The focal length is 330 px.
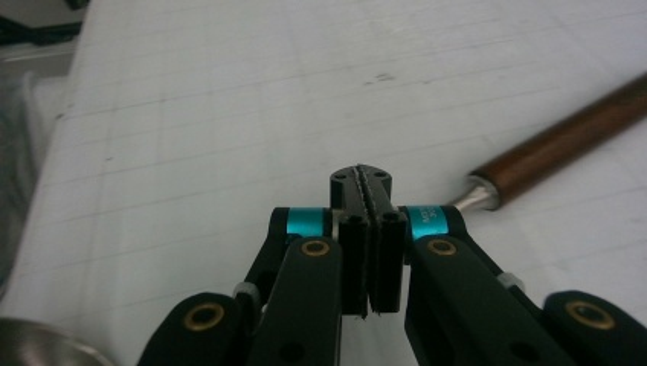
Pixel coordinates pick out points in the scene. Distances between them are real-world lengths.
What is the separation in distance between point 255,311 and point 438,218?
4.4 centimetres

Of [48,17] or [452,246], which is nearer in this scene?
[452,246]

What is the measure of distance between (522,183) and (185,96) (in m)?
0.156

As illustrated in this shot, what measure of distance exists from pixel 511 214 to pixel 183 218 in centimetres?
12.6

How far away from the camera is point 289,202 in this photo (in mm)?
132

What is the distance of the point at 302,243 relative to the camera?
6.9 cm

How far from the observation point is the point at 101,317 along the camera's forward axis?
0.110 metres

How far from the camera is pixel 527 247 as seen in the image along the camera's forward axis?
118mm

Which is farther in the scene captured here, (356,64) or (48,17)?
(48,17)

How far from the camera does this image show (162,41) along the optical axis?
190mm

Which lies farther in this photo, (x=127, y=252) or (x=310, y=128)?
(x=310, y=128)

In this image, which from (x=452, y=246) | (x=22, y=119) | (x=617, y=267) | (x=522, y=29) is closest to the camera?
(x=452, y=246)

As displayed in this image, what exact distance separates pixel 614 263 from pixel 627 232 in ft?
0.050

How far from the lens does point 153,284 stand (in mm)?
116

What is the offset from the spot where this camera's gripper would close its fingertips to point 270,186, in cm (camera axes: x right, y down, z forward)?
(-3.0, -0.5, 2.3)

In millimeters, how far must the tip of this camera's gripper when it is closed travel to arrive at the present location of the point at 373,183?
27

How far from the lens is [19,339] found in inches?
3.50

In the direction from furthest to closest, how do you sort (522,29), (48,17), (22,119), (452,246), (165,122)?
(48,17) → (22,119) → (522,29) → (165,122) → (452,246)

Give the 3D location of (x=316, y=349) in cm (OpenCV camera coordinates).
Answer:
(-0.1, 2.3, 4.5)

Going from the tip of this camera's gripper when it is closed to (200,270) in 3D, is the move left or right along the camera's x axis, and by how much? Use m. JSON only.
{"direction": "left", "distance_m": 0.053}

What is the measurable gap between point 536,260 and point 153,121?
171 mm

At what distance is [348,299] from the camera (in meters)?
0.076

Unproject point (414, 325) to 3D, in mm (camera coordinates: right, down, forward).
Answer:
(20, 31, 71)

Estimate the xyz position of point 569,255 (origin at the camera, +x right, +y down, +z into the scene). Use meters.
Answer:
(0.087, 0.026, 0.116)

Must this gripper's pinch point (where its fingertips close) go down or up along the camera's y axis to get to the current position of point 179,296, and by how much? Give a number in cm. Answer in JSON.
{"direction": "down", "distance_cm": 3.3}

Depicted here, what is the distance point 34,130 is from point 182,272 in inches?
8.59

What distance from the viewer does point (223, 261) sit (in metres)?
0.119
